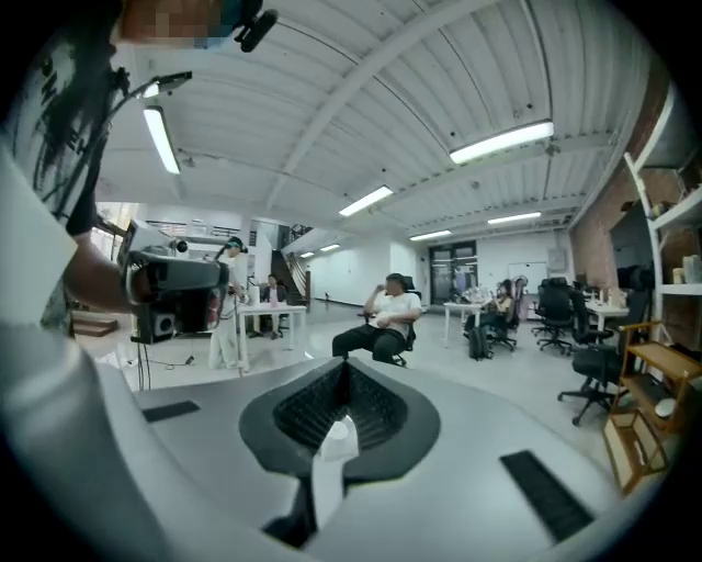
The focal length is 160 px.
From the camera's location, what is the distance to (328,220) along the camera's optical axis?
4.469m

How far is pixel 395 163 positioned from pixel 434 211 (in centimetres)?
204.8

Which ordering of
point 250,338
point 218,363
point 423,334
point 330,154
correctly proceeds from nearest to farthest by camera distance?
point 218,363
point 330,154
point 250,338
point 423,334

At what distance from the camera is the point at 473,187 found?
2430 millimetres

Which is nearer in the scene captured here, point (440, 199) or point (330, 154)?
point (330, 154)

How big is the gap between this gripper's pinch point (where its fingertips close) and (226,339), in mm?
2228

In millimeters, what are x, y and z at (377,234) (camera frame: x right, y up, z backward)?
(887, 1328, -4990)

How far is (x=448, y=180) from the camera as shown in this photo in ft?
7.256

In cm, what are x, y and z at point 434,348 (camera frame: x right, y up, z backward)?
(146.0, -121.5, -251.4)

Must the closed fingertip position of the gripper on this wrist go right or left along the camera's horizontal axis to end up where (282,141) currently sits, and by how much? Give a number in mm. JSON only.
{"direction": "left", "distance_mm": 874}

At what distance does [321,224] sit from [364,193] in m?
1.616

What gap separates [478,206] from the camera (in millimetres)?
3140

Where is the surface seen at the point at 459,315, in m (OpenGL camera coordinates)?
(3.780, -1.319, -5.022)

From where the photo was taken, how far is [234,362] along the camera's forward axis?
1.676 metres

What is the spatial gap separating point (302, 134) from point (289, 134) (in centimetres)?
17.0

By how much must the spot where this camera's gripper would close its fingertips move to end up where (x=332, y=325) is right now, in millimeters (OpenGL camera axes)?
(-417, -1204, -4104)

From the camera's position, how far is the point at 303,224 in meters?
4.017

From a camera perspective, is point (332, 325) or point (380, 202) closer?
point (380, 202)

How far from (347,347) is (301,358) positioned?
3.323 feet

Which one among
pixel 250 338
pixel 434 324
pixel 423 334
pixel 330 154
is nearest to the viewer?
pixel 330 154

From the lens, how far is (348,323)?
4535 millimetres

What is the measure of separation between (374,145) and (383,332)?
234.0 cm

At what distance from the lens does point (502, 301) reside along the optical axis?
7.285ft

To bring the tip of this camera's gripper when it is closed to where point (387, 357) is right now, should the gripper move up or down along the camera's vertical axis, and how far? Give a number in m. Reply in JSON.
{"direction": "down", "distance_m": 0.619}

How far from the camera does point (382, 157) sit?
209.8 centimetres

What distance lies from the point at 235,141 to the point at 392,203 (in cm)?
291.3
